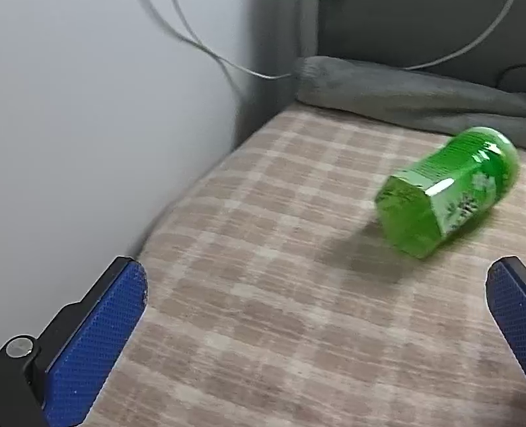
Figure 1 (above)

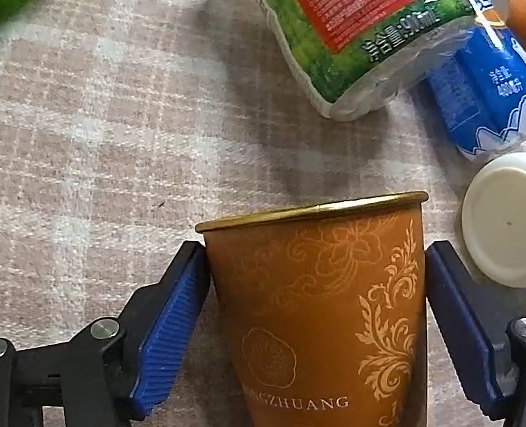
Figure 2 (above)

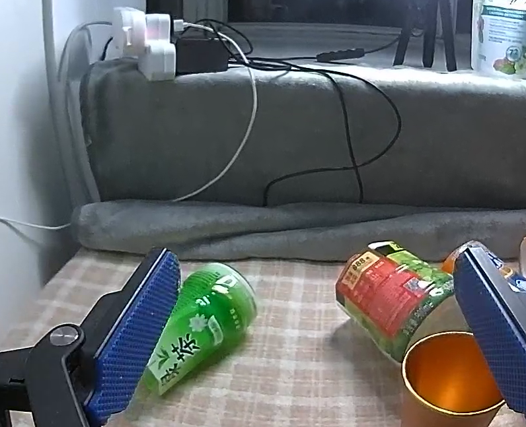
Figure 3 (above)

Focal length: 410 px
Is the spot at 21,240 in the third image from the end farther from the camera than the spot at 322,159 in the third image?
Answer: no
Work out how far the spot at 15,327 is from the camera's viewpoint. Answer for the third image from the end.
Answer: roughly 24.4 centimeters
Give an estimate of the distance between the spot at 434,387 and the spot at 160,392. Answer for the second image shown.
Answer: roughly 14.4 centimeters
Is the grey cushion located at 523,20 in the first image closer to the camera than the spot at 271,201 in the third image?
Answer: yes
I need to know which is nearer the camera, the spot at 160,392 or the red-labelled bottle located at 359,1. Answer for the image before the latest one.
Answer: the spot at 160,392
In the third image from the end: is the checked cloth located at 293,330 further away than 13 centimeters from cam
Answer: yes
